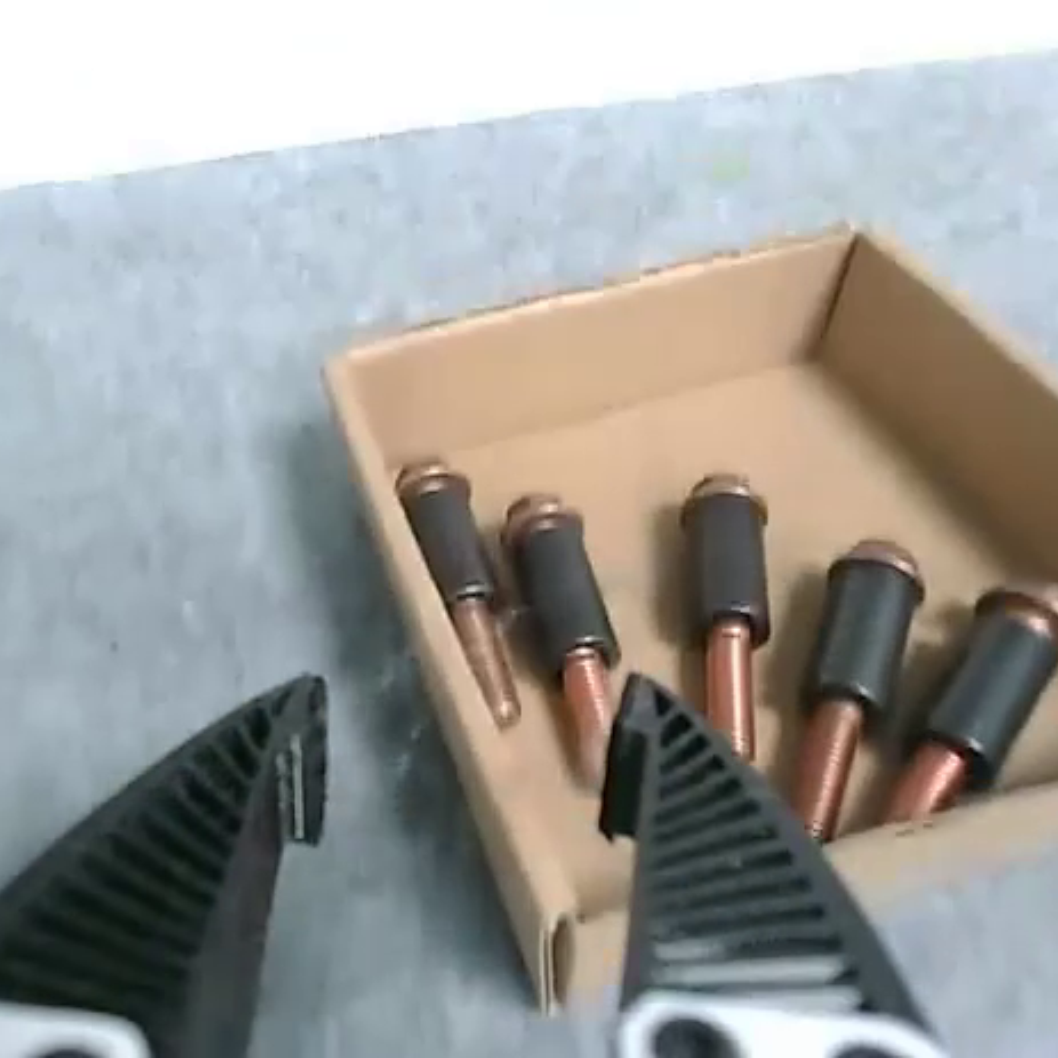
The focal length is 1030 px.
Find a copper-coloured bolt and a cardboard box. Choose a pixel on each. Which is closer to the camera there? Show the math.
Copper-coloured bolt: pixel (433, 492), depth ≈ 24.4 cm
Cardboard box: pixel (807, 366), depth ≈ 28.8 cm
Comparison: 24.4 < 28.8
Closer to the camera: copper-coloured bolt
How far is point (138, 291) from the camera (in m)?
0.35
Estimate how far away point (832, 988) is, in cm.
7.9
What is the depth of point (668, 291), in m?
0.26
